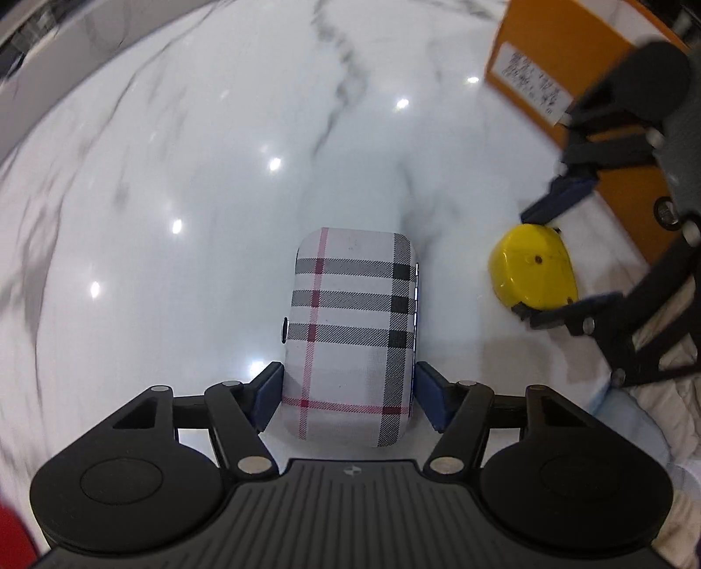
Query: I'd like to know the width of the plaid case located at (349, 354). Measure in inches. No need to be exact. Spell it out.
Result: two inches
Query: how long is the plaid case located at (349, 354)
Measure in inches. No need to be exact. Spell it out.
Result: four inches
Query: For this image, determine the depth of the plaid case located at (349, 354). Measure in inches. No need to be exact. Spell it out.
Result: five inches
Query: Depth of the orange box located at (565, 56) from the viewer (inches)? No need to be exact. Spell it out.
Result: five inches
